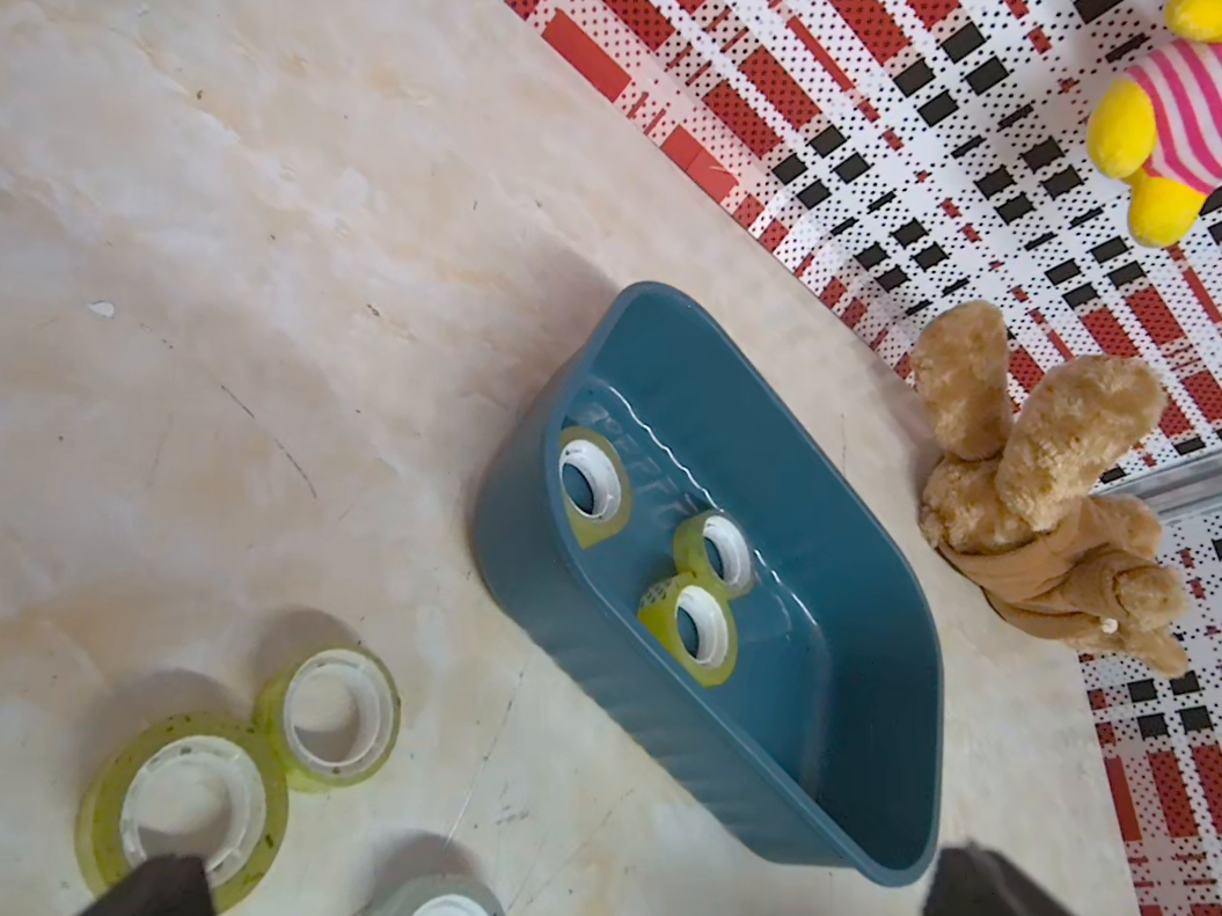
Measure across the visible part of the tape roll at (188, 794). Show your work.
Real size ≈ 5.0 cm
Edges: (86, 793), (287, 823)
Apparent size = √((287 − 86)² + (823 − 793)²) = 203 px
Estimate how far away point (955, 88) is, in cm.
53.8
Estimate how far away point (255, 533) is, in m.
0.255
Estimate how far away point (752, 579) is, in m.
0.399
